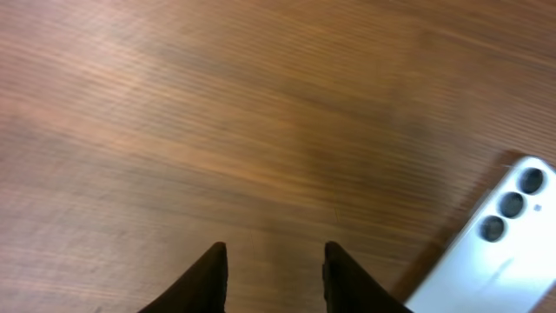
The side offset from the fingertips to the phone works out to 12.7 centimetres to the right.
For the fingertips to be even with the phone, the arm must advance 4.6 centimetres.
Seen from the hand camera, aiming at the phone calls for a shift down.
